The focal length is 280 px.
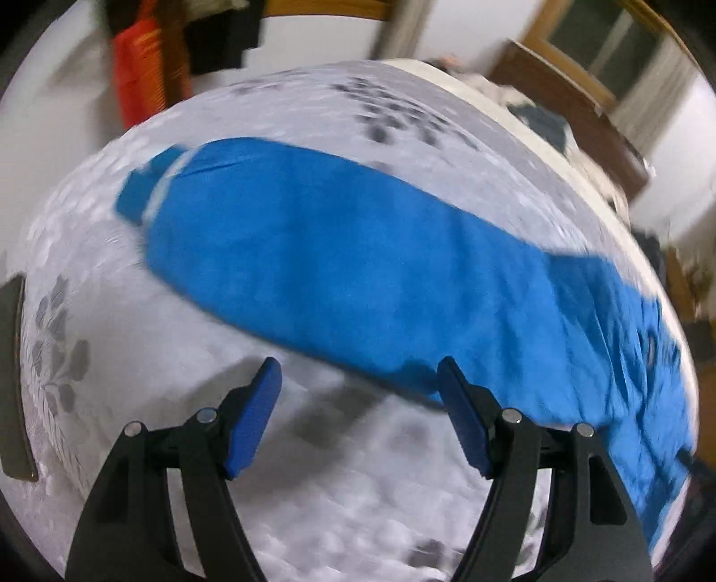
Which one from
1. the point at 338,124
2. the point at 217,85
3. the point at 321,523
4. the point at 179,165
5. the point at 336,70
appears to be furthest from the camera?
the point at 217,85

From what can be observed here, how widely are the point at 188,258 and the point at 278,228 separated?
50mm

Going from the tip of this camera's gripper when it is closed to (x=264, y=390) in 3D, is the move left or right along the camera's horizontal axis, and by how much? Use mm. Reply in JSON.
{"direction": "left", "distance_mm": 34}

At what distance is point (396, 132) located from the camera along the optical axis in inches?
8.90

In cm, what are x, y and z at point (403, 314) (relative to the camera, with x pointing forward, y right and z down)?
(13.4, 2.2, 1.0)

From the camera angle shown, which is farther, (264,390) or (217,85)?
(217,85)

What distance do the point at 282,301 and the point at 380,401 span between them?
64 millimetres

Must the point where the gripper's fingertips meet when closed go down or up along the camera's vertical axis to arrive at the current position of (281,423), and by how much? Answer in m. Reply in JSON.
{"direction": "down", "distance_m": 0.022}

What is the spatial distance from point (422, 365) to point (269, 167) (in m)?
0.146

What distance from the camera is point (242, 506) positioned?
8.3 centimetres

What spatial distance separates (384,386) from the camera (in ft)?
0.407

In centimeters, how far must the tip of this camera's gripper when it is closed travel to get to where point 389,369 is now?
1.6

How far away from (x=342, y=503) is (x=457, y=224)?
17.6 cm

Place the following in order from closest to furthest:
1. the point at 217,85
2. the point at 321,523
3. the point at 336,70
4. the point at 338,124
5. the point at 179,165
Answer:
the point at 321,523 → the point at 179,165 → the point at 338,124 → the point at 336,70 → the point at 217,85

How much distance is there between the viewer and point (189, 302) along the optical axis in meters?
0.118

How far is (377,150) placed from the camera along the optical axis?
20.5 centimetres

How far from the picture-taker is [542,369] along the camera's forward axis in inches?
5.64

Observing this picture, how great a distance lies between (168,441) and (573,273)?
0.284 m

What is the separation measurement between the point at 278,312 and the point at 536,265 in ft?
0.628

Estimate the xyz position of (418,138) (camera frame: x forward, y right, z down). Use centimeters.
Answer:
(23.1, 5.7, -15.0)

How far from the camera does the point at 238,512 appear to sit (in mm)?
81

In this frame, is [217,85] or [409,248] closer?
[409,248]

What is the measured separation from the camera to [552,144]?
1326 millimetres

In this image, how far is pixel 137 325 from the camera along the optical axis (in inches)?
4.11

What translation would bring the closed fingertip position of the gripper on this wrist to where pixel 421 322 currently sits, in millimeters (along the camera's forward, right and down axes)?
(4, 31, -20)

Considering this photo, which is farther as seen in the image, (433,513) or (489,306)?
(489,306)

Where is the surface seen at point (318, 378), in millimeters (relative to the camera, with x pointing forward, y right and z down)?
(119, -19, 38)
